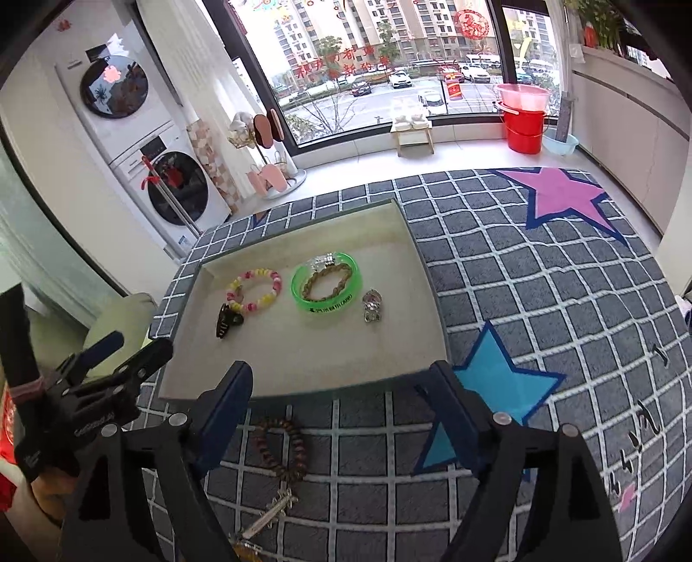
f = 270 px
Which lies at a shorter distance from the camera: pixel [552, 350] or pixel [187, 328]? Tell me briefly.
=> It looks like pixel [552, 350] is nearer.
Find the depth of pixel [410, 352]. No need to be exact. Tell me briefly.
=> Roughly 21 cm from the viewpoint.
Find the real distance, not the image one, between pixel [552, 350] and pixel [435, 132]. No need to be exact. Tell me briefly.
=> 188 cm or so.
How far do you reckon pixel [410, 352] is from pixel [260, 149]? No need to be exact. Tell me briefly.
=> Roughly 184 cm in a straight line.
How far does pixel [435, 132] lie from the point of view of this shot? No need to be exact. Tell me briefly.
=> Somewhere near 153 cm.
